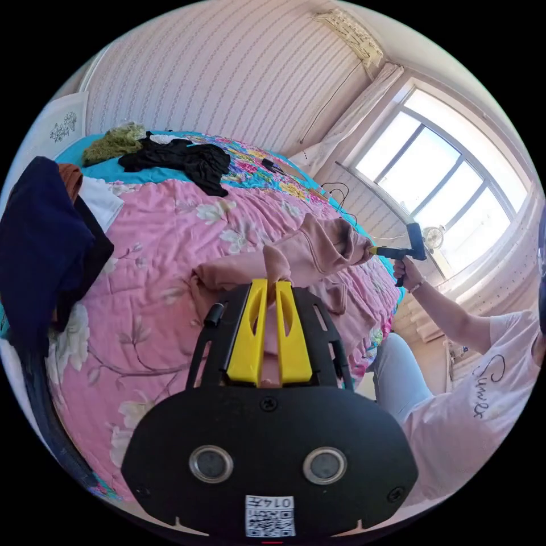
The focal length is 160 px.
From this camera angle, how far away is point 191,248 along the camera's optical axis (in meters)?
0.321

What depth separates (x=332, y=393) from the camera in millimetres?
47

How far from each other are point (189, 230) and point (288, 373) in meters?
0.390

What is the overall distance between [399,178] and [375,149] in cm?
45.3

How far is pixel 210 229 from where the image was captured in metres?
0.386

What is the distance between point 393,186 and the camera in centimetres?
131.7

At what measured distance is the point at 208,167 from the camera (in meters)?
0.564

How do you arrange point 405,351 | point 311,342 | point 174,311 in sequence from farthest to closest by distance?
point 405,351 → point 174,311 → point 311,342

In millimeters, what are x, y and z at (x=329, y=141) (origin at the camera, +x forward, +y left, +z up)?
(1357, -626, 1560)

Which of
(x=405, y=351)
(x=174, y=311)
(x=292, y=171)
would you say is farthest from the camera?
(x=292, y=171)

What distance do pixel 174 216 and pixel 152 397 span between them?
0.385m

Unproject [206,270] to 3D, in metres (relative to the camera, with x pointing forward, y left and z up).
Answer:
(0.265, 0.120, 0.014)

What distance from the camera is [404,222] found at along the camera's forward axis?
1.225m

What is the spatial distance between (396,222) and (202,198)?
173.0cm

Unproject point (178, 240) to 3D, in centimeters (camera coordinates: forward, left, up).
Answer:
(31.4, 21.6, 8.5)

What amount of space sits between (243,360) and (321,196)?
1.274 metres

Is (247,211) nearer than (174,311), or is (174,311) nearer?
(174,311)

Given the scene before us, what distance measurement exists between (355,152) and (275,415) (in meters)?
2.279

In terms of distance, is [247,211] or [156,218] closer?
[156,218]

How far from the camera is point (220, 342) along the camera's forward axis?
7.2cm

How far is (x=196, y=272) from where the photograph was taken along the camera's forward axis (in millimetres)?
280

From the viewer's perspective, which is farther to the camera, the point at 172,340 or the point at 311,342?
the point at 172,340

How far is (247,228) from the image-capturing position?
45.8cm
